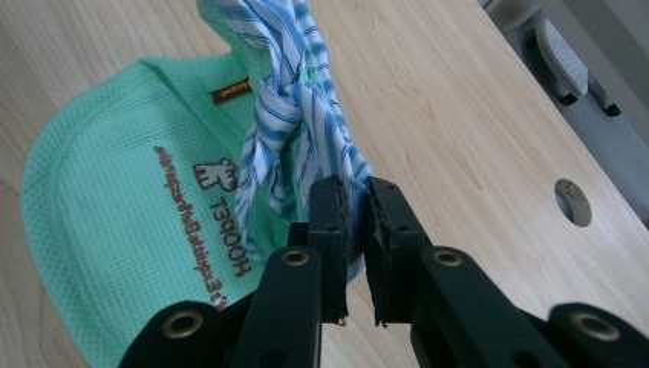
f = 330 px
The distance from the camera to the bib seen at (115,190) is 17 centimetres.
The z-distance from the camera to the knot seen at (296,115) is 10 centimetres.
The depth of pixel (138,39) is 21 centimetres.
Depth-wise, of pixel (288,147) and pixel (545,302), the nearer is pixel (288,147).
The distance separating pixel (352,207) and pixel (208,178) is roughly 12 centimetres.
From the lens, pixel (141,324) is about 15 centimetres away.
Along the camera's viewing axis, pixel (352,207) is 10 centimetres out.
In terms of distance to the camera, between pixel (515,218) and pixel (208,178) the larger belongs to pixel (515,218).
